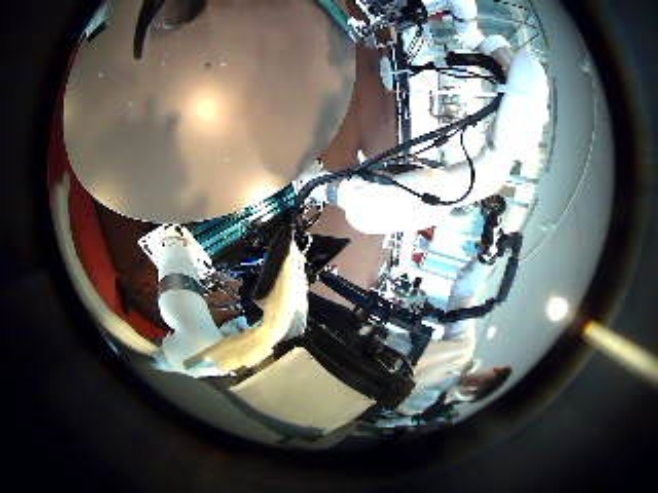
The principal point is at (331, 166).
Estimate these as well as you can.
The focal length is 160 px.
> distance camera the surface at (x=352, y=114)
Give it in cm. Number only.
182.5
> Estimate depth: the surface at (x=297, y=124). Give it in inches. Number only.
14.7
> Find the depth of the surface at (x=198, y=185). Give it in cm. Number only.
22.9
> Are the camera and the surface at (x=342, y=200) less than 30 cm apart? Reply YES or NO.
NO
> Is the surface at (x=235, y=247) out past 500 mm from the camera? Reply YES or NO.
NO
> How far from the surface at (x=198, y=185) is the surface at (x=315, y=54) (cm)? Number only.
42.7
